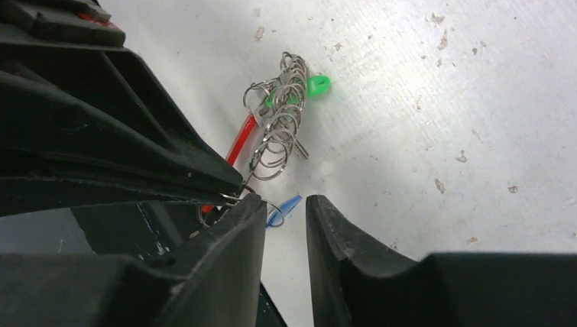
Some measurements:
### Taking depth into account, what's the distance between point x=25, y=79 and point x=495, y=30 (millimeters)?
246 mm

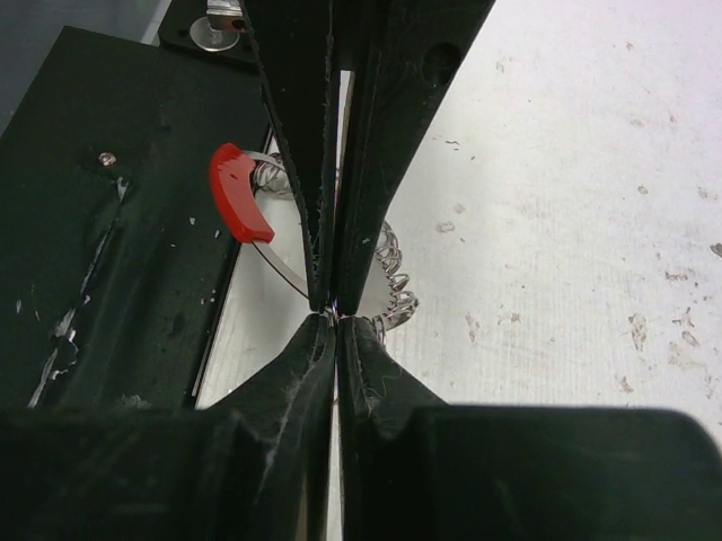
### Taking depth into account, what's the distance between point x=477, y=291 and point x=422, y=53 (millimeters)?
187 mm

